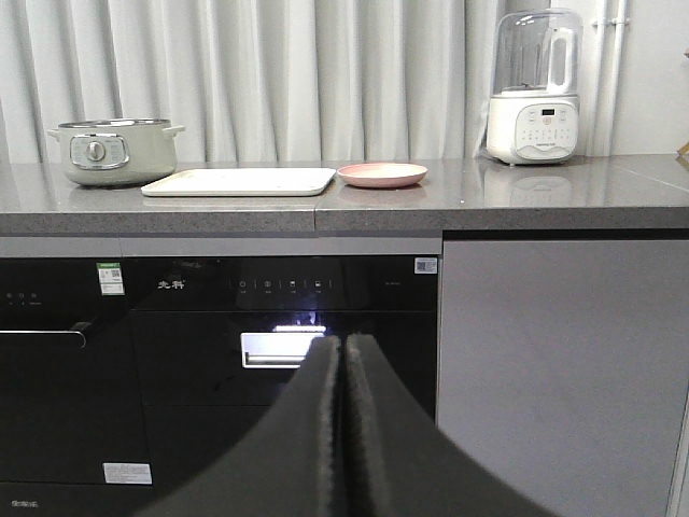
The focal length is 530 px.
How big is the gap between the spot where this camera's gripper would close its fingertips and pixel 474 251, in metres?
0.843

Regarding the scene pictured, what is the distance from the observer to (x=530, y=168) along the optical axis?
1305 mm

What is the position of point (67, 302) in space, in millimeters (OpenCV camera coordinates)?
(-539, 114, 1046)

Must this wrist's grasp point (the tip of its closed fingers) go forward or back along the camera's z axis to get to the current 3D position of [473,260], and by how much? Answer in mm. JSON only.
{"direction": "forward", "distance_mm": 817}

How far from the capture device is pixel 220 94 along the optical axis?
1.541 m

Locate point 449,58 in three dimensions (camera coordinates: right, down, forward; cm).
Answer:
(28.8, -50.6, 146.3)

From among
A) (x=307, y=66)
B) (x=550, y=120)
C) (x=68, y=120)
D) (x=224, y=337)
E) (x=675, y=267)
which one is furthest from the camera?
(x=68, y=120)

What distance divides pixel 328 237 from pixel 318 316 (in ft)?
0.556

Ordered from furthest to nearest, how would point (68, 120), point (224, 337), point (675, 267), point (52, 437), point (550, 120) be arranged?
point (68, 120), point (550, 120), point (52, 437), point (224, 337), point (675, 267)

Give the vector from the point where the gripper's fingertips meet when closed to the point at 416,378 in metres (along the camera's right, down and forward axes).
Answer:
(0.138, 0.231, 0.911)

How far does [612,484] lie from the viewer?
1.081m

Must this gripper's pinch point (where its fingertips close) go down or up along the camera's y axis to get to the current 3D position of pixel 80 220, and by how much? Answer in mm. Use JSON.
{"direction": "up", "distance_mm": 73}

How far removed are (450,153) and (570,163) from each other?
327 mm

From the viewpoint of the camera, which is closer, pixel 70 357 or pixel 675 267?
pixel 675 267

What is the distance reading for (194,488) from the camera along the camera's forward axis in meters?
0.063

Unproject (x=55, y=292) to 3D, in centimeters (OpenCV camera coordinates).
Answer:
(-56.0, 9.5, 104.1)

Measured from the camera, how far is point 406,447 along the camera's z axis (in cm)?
7.4

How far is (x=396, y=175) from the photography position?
1182 millimetres

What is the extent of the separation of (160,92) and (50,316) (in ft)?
2.571

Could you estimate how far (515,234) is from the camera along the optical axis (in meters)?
0.921

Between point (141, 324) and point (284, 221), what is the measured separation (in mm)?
372

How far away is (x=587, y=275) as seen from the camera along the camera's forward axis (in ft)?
3.073

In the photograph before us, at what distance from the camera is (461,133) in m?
1.529

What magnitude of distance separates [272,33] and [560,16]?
2.453 feet

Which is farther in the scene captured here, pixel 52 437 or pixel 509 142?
pixel 509 142

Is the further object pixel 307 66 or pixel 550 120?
pixel 307 66

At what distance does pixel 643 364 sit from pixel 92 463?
1.133 meters
